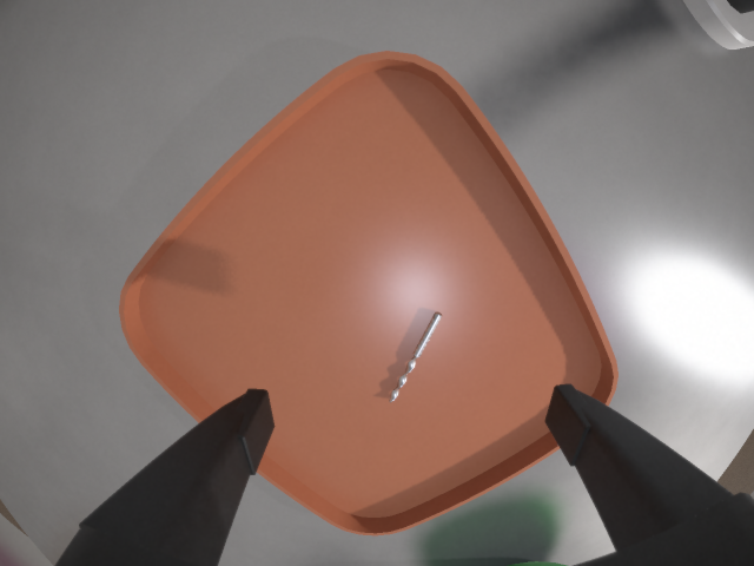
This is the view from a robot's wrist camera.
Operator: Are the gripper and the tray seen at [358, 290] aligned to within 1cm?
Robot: No.
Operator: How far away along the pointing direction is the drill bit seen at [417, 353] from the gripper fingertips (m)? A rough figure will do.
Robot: About 0.05m.
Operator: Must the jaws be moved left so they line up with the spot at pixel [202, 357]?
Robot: Yes.
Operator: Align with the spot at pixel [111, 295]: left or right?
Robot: Left.
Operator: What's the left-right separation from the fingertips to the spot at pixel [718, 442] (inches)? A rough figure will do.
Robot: 13in to the right.
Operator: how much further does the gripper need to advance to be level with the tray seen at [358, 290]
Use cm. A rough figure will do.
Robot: About 5cm.
